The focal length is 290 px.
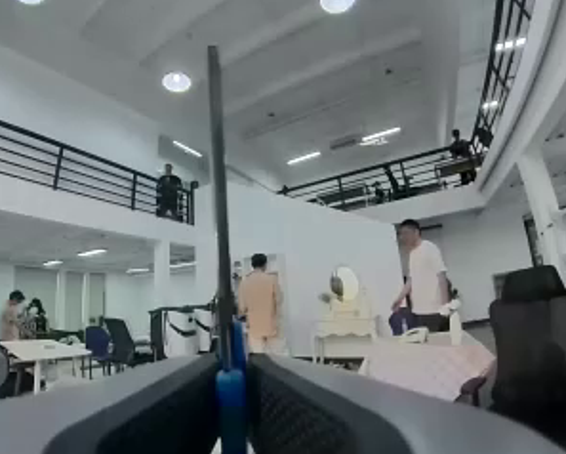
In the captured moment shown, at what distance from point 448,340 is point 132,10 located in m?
5.72

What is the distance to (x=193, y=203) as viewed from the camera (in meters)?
5.91

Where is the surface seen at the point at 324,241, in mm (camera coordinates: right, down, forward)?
(655, 223, 4470)

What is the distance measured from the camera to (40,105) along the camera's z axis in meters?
3.38

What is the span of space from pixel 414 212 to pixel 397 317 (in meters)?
2.03

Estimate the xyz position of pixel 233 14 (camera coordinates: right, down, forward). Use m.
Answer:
(-0.717, -3.489, 3.963)

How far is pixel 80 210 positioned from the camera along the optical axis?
11.896 ft

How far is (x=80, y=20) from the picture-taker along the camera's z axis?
10.902 ft

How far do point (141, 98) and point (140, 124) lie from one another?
58.8 cm

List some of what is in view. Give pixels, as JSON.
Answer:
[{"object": "blue handle", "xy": [233, 426]}]

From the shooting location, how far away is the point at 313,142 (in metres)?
7.51

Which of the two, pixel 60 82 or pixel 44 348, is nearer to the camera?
pixel 44 348

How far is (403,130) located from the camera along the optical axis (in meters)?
7.12

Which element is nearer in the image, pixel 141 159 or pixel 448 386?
pixel 448 386

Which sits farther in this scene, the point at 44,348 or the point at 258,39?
the point at 258,39

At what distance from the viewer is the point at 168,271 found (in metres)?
5.03

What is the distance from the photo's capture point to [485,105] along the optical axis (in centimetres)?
388.1

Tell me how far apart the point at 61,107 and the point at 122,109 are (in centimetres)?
132.7
